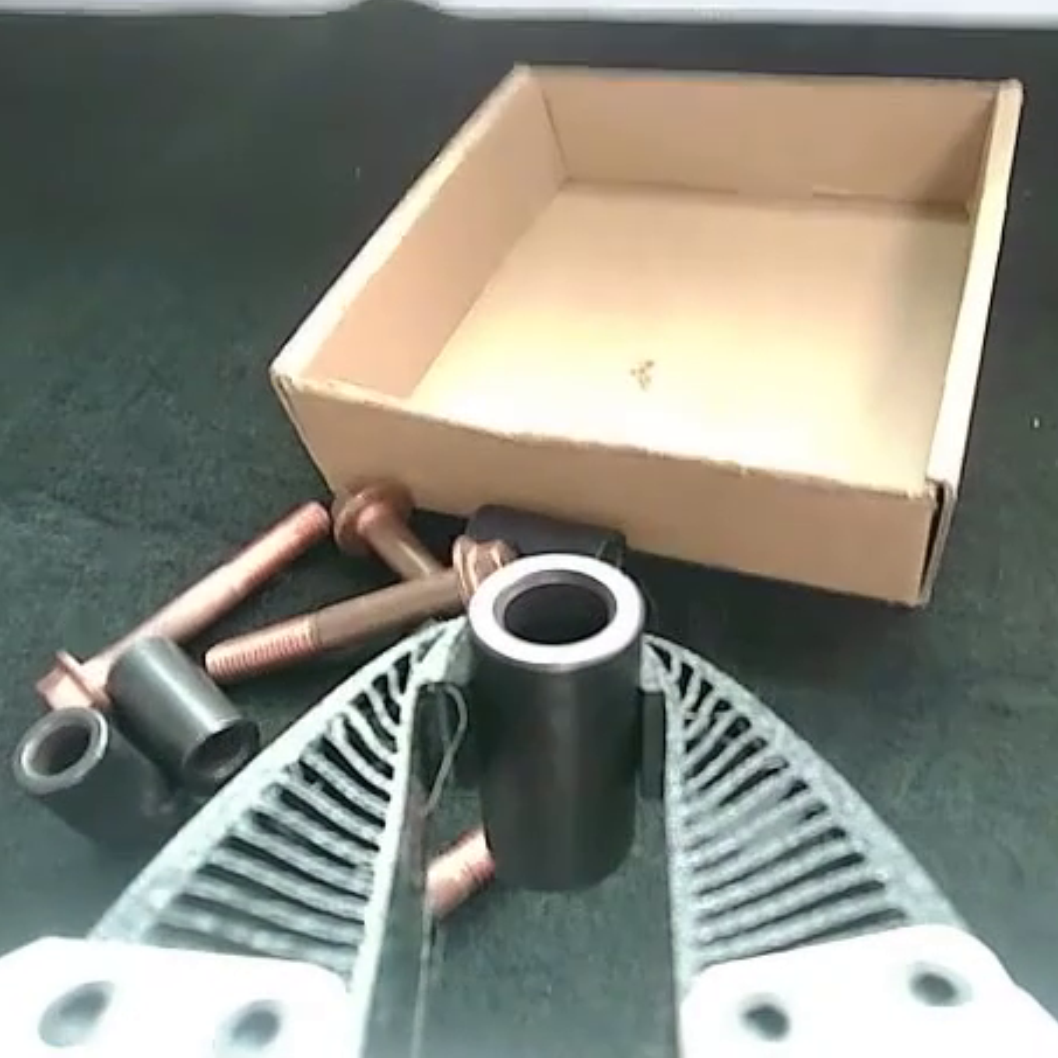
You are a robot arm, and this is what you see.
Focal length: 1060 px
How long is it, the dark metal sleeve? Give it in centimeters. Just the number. 4.2
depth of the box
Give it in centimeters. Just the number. 32.2
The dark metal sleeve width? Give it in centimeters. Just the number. 1.9
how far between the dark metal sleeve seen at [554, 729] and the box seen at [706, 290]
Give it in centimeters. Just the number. 22.8
